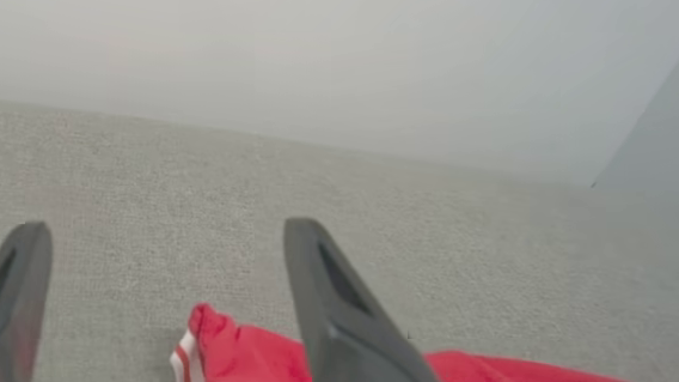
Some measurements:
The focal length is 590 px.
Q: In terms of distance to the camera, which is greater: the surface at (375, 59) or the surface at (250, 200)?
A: the surface at (375, 59)
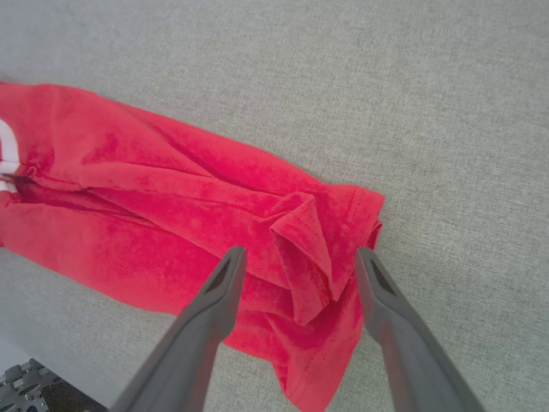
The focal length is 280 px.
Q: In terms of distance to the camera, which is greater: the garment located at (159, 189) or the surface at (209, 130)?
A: the surface at (209, 130)
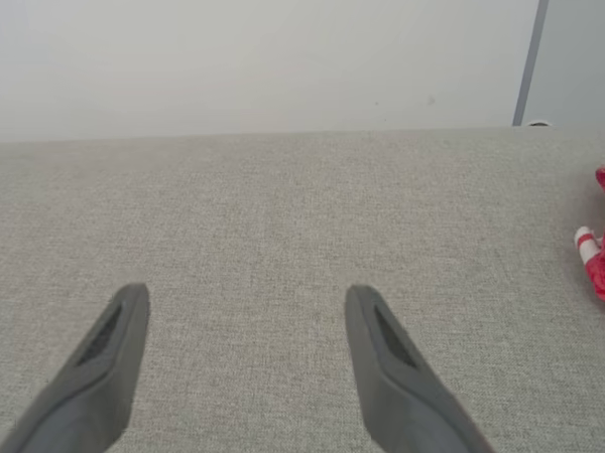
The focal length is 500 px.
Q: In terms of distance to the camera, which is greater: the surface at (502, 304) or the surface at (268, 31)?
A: the surface at (268, 31)
